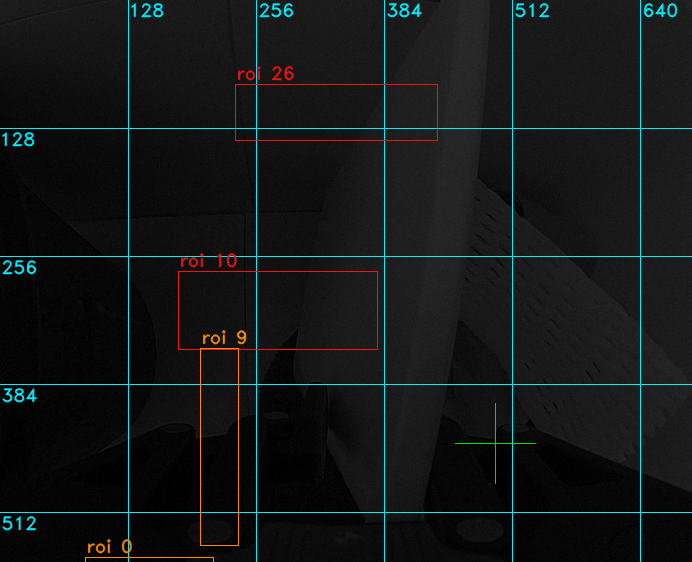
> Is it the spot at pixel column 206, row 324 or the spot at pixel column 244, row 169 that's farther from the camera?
the spot at pixel column 206, row 324
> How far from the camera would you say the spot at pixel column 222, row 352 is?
~386mm
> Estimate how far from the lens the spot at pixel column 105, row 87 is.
~189mm
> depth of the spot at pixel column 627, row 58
~168mm
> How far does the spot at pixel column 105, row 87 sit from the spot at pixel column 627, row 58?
~264mm
